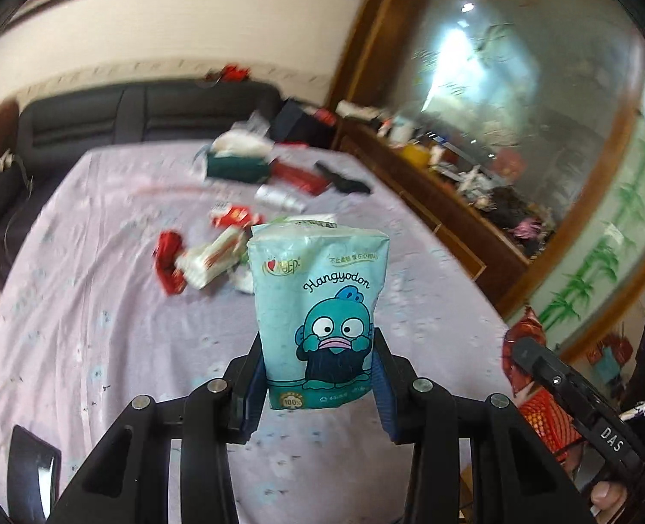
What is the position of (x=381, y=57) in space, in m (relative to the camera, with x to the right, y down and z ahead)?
(0.322, -1.114, 1.096)

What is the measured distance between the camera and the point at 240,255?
1.216ft

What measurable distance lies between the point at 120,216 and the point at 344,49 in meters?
1.59

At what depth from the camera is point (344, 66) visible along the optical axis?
4.192 ft

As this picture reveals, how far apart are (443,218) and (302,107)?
1.08 m

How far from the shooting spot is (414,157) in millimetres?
857

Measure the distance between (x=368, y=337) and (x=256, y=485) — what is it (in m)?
0.21

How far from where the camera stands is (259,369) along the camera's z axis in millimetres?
88

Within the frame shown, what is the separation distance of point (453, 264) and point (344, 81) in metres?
1.34

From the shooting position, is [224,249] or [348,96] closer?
[224,249]

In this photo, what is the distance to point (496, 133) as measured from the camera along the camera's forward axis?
2.355ft

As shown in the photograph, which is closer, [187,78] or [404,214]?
[404,214]

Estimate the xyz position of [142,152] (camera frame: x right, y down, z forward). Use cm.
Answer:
(-49.6, -30.4, 55.9)

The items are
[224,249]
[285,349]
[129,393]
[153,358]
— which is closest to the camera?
[285,349]

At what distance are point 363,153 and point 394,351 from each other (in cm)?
102.4

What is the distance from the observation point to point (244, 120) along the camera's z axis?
1.34m

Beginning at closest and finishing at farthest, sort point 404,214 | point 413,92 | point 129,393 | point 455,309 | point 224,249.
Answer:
1. point 129,393
2. point 224,249
3. point 455,309
4. point 404,214
5. point 413,92

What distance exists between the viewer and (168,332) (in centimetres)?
26.7

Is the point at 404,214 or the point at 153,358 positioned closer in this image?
the point at 153,358

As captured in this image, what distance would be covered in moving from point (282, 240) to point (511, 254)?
30.06 inches

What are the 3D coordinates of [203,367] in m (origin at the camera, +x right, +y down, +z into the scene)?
(-0.131, 0.115, 0.253)

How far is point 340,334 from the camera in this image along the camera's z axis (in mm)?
95

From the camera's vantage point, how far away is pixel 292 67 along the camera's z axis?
143.5cm
